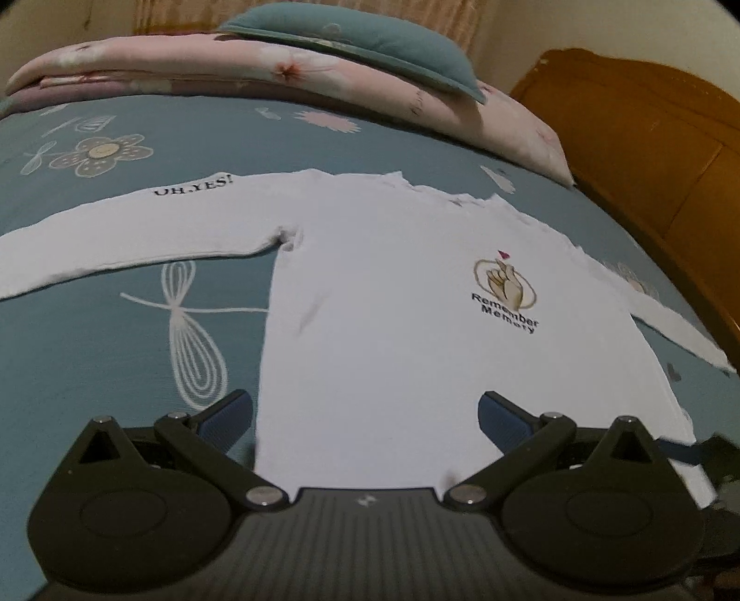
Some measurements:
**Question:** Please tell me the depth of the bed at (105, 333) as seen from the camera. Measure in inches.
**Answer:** 6.9 inches.

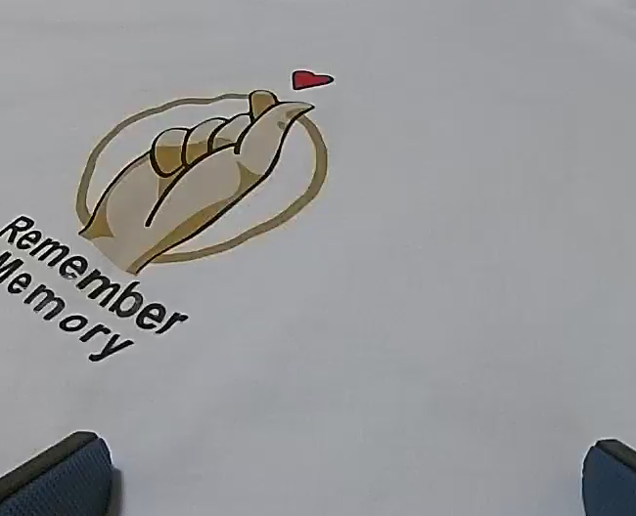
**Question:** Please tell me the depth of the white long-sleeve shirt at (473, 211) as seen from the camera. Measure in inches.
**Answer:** 7.9 inches.

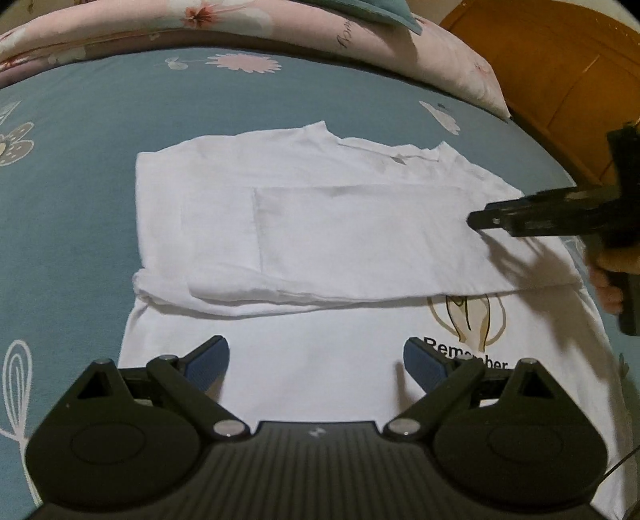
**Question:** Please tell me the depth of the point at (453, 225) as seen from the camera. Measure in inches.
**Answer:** 10.0 inches.

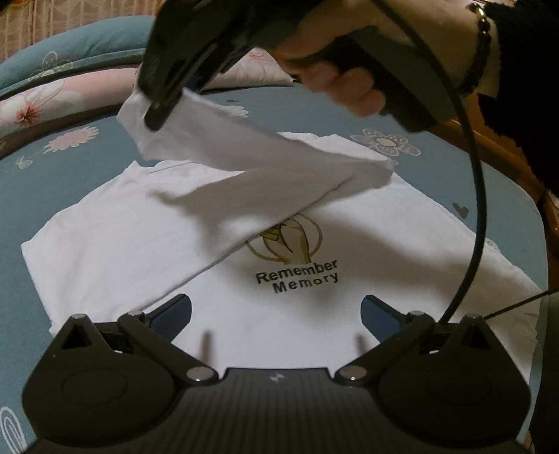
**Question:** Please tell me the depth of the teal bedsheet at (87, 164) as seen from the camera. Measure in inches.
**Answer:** 13.3 inches.

